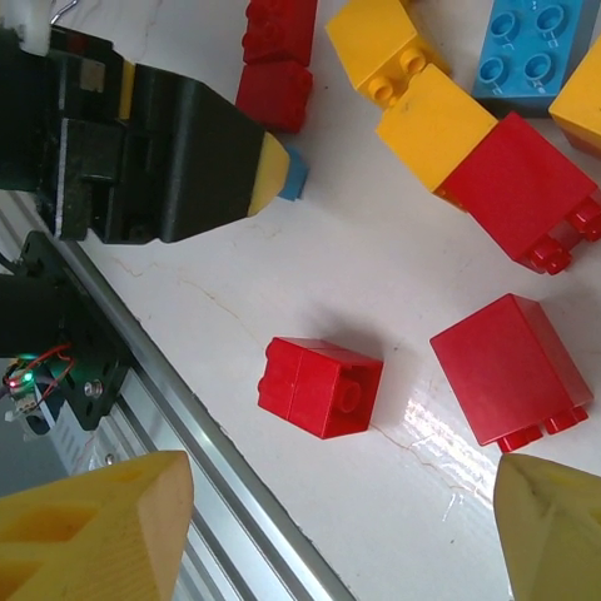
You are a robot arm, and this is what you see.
Ranked by vertical place in the image, with rank 1 nearest the top edge, which of the blue lego at 537,38 or the red lego at 516,381 has the higher-numbered rank? The red lego.
From the wrist camera's view, which side of the red lego at 516,381 faces toward the gripper: right or left? Left.
Looking from the camera, where would a wedge on the blue lego at 537,38 stop it from drifting sideways into the yellow brick at 435,124, right or left? Left.
After rotating the image 360 degrees, does the yellow brick at 435,124 appear to the left of the blue lego at 537,38? Yes.
